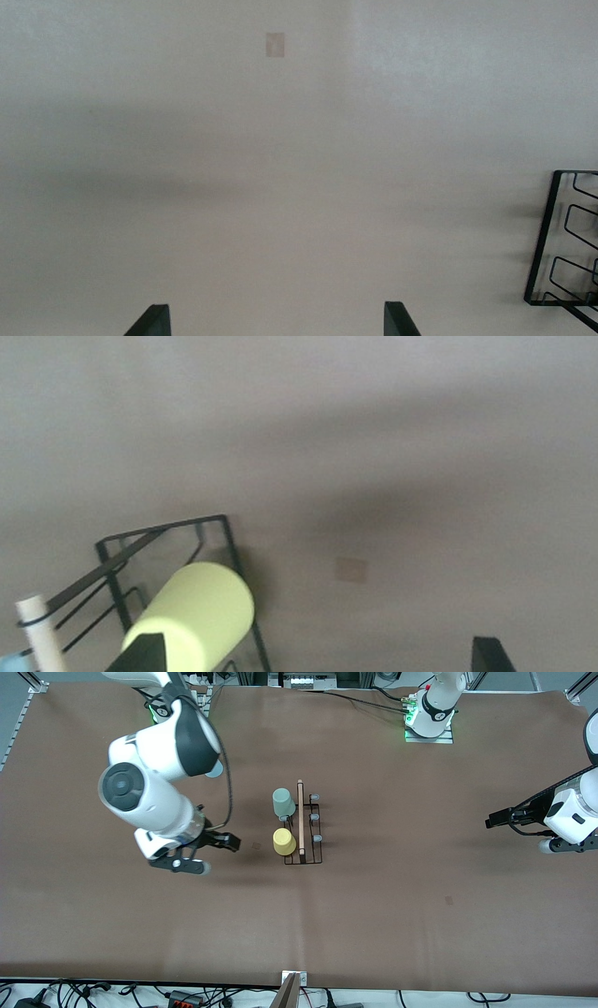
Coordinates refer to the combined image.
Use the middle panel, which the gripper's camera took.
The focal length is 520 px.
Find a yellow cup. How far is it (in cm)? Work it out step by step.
Position in the image: (195, 624)
Endpoints: (159, 592), (225, 658)
Span in the image = √((225 - 159)² + (658 - 592)²) = 93 px
Physical span ≈ 6.9 cm
Distance from the camera = focal length × physical span / span in the image = 520 × 6.9 / 93 = 38.6 cm
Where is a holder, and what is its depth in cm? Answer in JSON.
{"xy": [161, 530], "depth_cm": 47.9}
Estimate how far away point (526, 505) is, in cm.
44.3
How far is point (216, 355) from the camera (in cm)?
44.5
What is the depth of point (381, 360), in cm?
43.1
